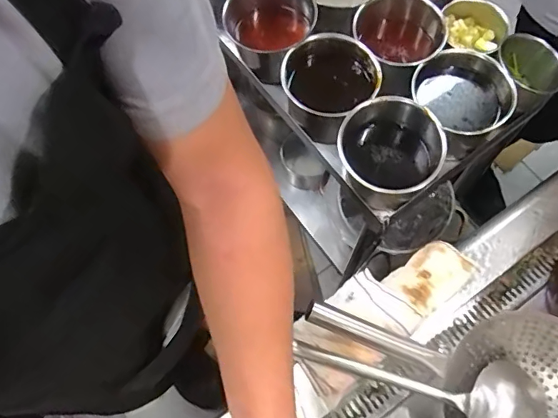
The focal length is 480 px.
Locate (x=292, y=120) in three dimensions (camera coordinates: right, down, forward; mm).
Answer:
(24, -153, 826)

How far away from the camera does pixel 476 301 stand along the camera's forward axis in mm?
765

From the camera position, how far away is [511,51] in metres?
0.81

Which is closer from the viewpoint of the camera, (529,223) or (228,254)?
(228,254)

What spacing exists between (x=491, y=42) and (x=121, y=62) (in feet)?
2.49

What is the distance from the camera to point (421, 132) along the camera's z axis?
75.8 cm

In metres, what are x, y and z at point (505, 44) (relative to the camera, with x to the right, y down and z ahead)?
(0.396, -0.288, 0.810)

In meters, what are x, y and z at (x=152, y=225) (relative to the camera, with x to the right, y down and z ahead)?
(-0.108, 0.013, 0.422)

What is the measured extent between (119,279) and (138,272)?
0.058 ft

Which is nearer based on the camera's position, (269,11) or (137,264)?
(137,264)

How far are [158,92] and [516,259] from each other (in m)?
0.65

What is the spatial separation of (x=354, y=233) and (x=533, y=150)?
960 mm

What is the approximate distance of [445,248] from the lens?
737 millimetres

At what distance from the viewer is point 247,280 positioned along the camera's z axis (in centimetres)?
37.7

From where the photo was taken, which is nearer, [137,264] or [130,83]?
[130,83]

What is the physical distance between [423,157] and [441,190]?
0.35m

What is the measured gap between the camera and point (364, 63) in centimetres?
79.3

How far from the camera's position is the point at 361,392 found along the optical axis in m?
0.72

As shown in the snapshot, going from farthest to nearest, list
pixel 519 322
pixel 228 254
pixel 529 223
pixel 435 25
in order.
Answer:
pixel 435 25 > pixel 529 223 > pixel 519 322 > pixel 228 254

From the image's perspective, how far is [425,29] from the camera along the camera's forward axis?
862 mm

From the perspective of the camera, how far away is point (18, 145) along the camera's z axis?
0.769ft

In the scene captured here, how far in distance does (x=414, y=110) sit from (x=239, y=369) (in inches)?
19.77

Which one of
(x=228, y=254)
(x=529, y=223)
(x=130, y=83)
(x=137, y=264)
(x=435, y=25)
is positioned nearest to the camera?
(x=130, y=83)
